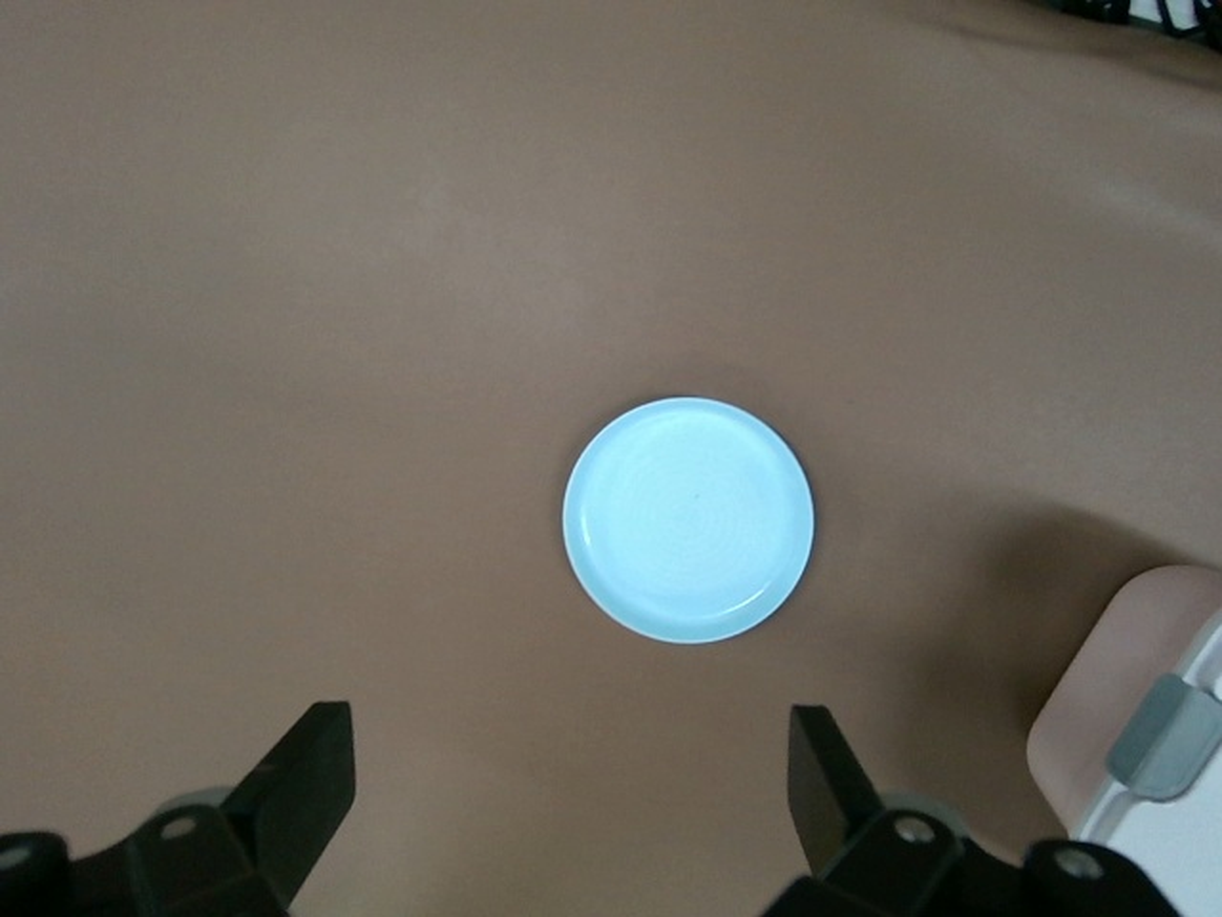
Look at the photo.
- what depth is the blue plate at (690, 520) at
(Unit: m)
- 0.565 m
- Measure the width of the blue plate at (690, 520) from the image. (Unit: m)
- 0.188 m
